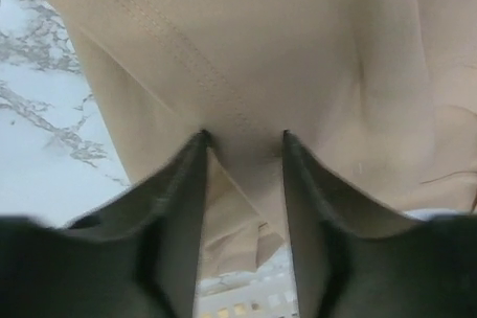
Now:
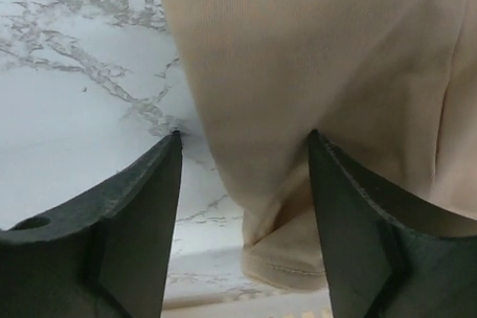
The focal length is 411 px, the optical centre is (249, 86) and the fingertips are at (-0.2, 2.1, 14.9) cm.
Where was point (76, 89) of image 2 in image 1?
[5, 122]
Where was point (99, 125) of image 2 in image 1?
[26, 151]
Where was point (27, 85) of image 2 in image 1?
out of view
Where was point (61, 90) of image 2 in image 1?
out of view
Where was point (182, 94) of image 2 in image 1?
[97, 123]
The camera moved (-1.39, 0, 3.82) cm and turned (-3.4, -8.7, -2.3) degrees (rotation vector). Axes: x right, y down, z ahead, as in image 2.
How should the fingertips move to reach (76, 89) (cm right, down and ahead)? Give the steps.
Same point in image 1: (5, 122)
Lens distortion: small
Corrected for the turn = (5, 122) rotated by (3.4, 8.7, 2.3) degrees = (83, 88)
Disparity in x = 83 - 76 = 7 px, too small to triangulate
Depth by eye: about 13.3 cm
Right of the camera = (x - centre x) * depth / focal length = (76 - 249) * 13.3 / 411 = -5.6 cm
Down from the camera = (y - centre y) * depth / focal length = (89 - 86) * 13.3 / 411 = 0.1 cm
From the fingertips = (right, down, depth) - fingertips = (-5.6, 0.1, 13.3) - (-0.2, 2.1, 14.9) = (-5.4, -2.0, -1.6) cm
Between the fingers? no
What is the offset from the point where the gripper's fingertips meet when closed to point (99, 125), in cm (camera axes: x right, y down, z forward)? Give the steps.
Same point in image 1: (26, 151)
Lens distortion: small
Corrected for the turn = (26, 151) rotated by (3.4, 8.7, 2.3) degrees = (101, 116)
Disparity in y = 116 - 125 = -9 px, too small to triangulate
Depth by eye: about 14.3 cm
Right of the camera = (x - centre x) * depth / focal length = (99 - 249) * 14.3 / 411 = -5.2 cm
Down from the camera = (y - centre y) * depth / focal length = (125 - 86) * 14.3 / 411 = 1.4 cm
From the fingertips = (right, down, depth) - fingertips = (-5.2, 1.4, 14.3) - (-0.2, 2.1, 14.9) = (-5.0, -0.7, -0.6) cm
Between the fingers? no
